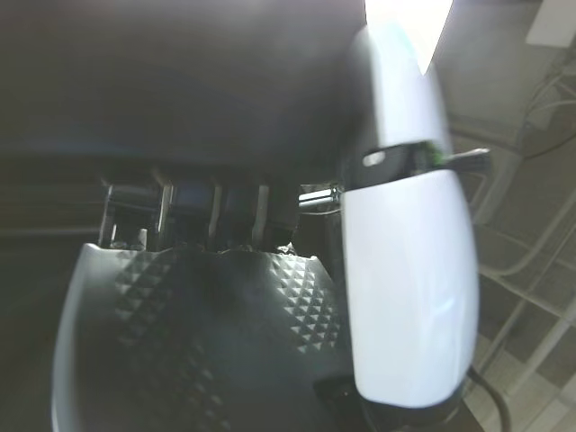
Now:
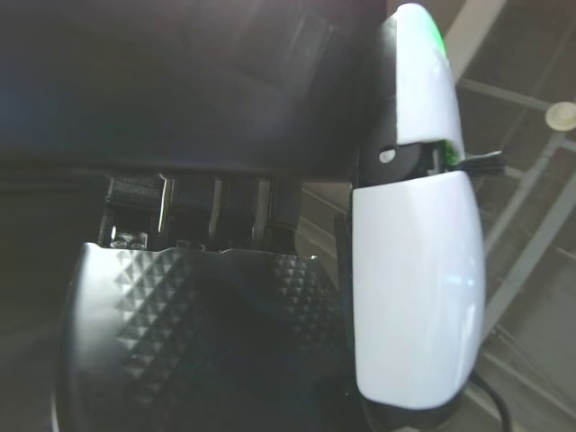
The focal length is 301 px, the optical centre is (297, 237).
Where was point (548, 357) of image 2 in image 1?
out of view
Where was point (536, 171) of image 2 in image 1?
out of view
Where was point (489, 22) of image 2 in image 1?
out of view
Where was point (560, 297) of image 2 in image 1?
out of view
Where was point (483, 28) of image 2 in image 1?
out of view
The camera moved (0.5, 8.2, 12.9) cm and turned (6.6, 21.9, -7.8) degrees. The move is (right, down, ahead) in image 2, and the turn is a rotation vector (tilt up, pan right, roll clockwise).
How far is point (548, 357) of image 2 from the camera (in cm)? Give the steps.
Match in image 1: out of view, so can't triangulate
Depth ≈ 193.5 cm
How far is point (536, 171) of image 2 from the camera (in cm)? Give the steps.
Match in image 1: out of view, so can't triangulate
Depth ≈ 168.8 cm
